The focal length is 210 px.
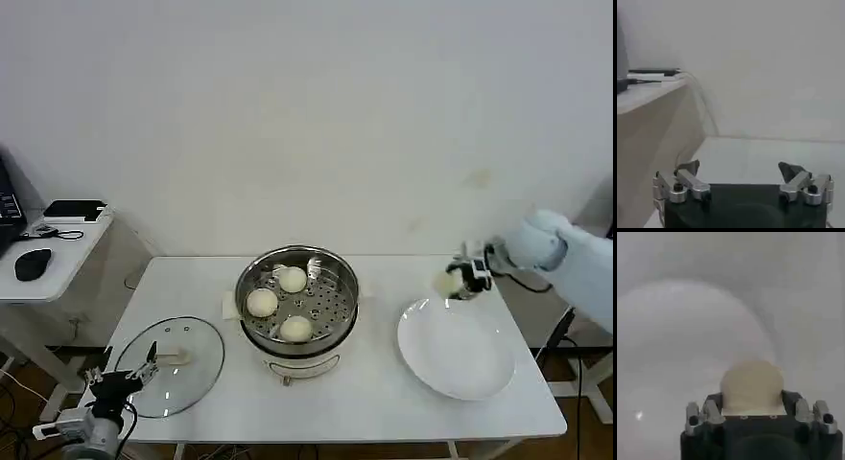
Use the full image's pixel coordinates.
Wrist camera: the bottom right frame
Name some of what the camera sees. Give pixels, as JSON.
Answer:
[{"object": "baozi", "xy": [752, 386]}]

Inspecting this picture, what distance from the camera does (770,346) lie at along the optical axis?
0.41 m

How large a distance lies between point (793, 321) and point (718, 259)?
0.19 metres

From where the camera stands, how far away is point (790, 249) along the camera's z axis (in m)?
0.42

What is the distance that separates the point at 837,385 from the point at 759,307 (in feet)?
0.79

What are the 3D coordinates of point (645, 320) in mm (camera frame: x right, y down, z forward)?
(-135, -40, 336)

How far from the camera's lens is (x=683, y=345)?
35.7 cm

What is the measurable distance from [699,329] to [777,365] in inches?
6.74

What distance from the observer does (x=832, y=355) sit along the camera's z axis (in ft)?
1.42

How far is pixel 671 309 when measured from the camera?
34.8 centimetres

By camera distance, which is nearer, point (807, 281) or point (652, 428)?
point (652, 428)

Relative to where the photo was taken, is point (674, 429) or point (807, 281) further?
point (807, 281)

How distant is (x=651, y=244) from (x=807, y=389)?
1.313ft

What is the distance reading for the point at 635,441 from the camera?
0.33m

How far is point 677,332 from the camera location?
0.35 meters

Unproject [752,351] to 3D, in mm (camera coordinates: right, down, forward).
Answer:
(41, 11, 392)

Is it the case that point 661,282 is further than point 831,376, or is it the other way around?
point 831,376

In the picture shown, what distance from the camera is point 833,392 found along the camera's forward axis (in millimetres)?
430
